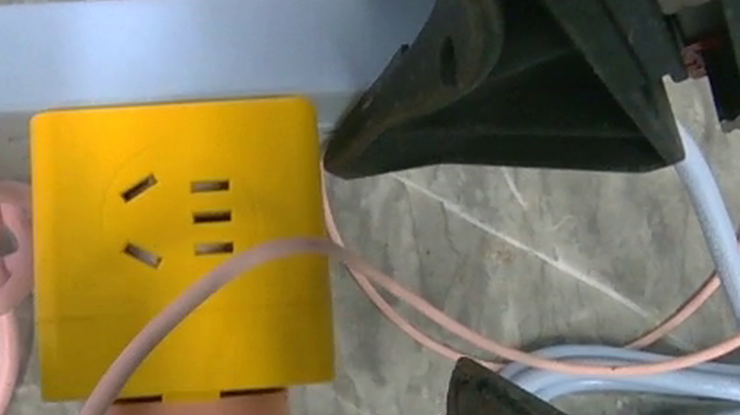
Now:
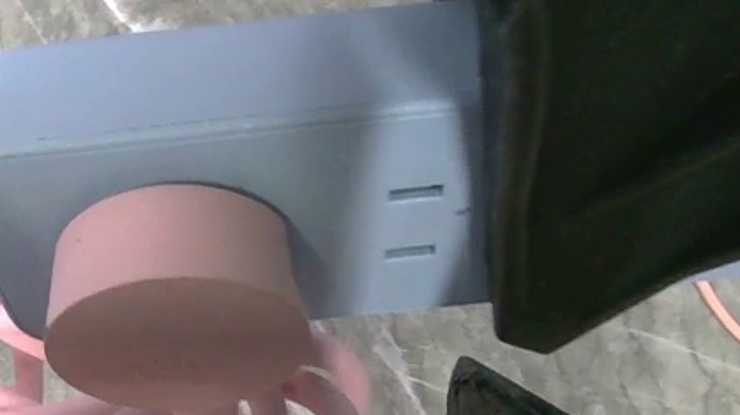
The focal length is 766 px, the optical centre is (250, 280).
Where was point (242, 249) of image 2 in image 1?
moved
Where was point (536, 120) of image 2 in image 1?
moved
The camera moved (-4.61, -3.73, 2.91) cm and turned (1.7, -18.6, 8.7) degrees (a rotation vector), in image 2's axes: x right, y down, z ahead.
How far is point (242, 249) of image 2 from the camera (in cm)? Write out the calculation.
In image 1: it moved, so can't triangulate
Depth ≈ 9.9 cm
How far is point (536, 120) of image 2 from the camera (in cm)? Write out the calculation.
In image 1: it moved, so can't triangulate
Depth ≈ 8.5 cm
